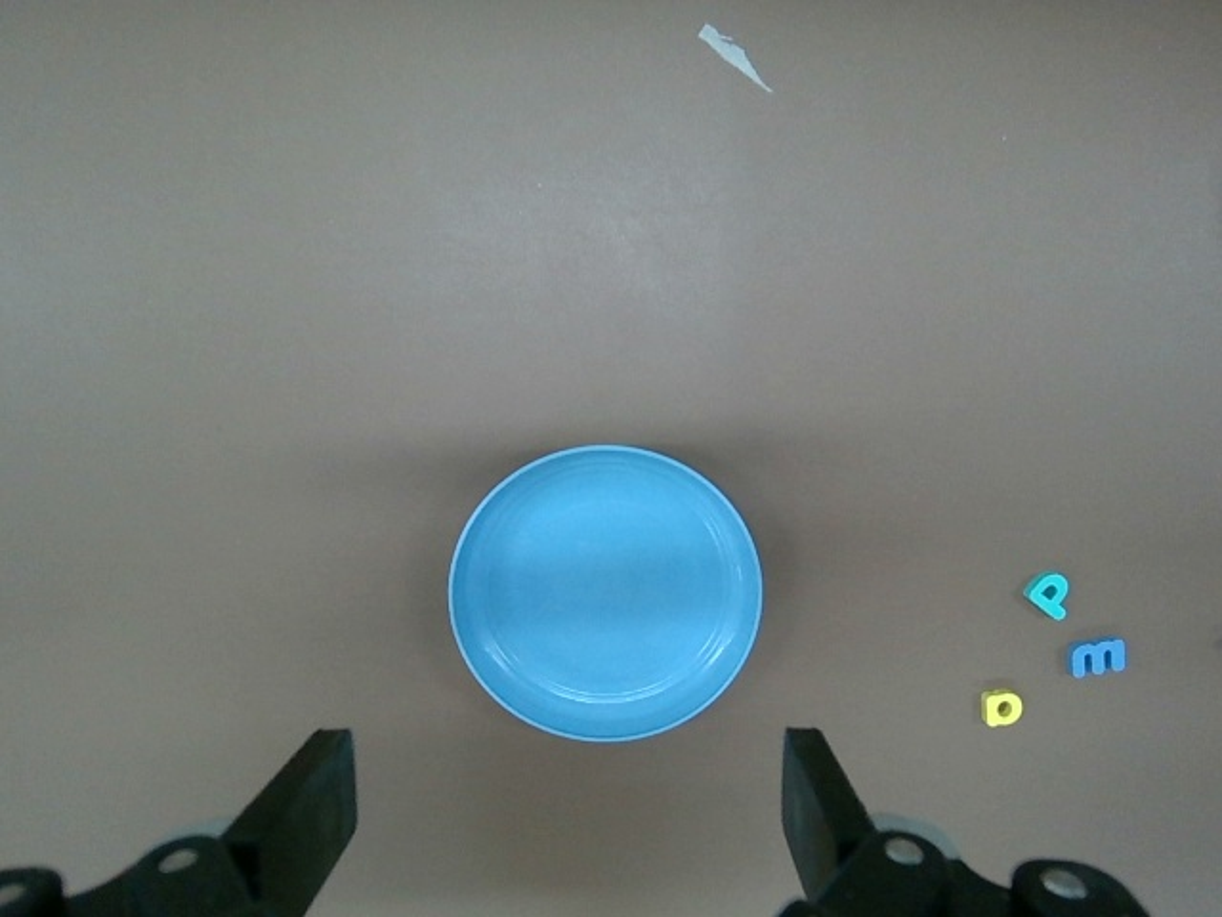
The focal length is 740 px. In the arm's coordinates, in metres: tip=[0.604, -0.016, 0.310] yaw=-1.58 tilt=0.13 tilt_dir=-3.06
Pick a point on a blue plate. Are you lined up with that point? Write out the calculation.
Blue plate: at (608, 583)
Spot straight below the gripper: (594, 464)
Error right in the image ~ 0.007 m
Error up in the image ~ -0.082 m
Image right, in the arm's axes = (cos(yaw), sin(yaw)) = (cos(-1.58), sin(-1.58)) = (-0.009, -1.000)
Image up, in the arm's axes = (-sin(yaw), cos(yaw)) = (1.000, -0.009)
Move = error right * image right + error up * image up = 0.007 * (-0.009, -1.000) + (-0.082) * (1.000, -0.009) = (-0.082, -0.006) m
New position = tip + move = (0.604, -0.016) + (-0.082, -0.006) = (0.522, -0.022) m
Distance to move = sqrt((-0.082)**2 + (-0.006)**2) = 0.082 m
Lined up (within 0.02 m)? 0.082 >= 0.02, so no
